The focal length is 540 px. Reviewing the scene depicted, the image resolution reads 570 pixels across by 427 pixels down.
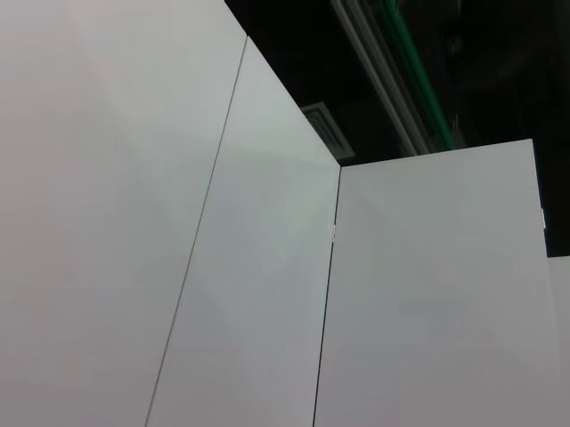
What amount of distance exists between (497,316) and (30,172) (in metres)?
0.782

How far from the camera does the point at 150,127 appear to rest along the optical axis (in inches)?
27.25

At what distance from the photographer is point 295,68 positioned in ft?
10.751

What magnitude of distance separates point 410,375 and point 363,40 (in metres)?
2.044

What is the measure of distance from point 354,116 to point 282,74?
0.571 m

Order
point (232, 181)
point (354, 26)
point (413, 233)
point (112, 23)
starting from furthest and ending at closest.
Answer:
point (354, 26) > point (413, 233) > point (232, 181) > point (112, 23)

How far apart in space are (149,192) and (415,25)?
2605mm

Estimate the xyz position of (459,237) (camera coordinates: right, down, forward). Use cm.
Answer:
(35.1, 4.3, 106.3)

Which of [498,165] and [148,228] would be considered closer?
[148,228]

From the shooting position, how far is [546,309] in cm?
92.6

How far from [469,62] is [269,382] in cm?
304.7

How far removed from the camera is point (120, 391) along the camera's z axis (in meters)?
0.582

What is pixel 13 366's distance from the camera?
477mm

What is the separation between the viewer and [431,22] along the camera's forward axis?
9.955 ft

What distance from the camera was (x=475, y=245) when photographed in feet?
3.411

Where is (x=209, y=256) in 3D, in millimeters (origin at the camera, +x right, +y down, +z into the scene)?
(-98, 58, 768)

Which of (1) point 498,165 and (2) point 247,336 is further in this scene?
(1) point 498,165

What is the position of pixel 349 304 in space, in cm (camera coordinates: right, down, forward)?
(14.1, 17.8, 108.5)

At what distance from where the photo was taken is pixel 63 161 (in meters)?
0.559

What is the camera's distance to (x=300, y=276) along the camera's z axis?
1.016 meters

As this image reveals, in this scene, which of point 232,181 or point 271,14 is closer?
point 232,181

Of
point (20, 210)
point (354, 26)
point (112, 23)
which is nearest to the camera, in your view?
point (20, 210)

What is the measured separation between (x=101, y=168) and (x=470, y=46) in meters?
3.155
